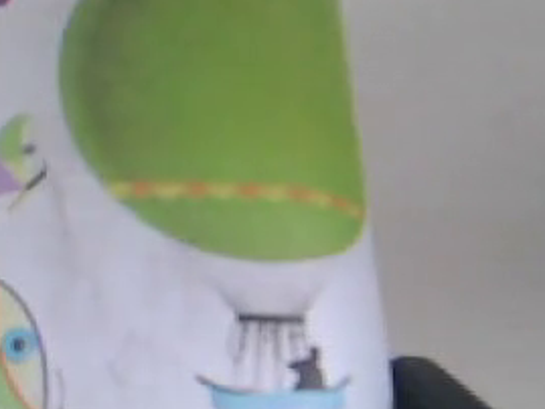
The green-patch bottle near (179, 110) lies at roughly 98 millimeters from the camera.
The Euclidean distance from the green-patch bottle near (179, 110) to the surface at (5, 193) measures 19 millimeters.
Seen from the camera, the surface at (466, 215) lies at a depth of 214 millimeters.
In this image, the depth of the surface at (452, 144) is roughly 219 millimeters.
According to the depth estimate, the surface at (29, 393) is 88 millimeters from the camera.
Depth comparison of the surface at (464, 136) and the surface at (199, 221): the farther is the surface at (464, 136).
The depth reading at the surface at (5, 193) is 94 millimeters.
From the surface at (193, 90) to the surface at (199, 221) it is 14 millimeters.
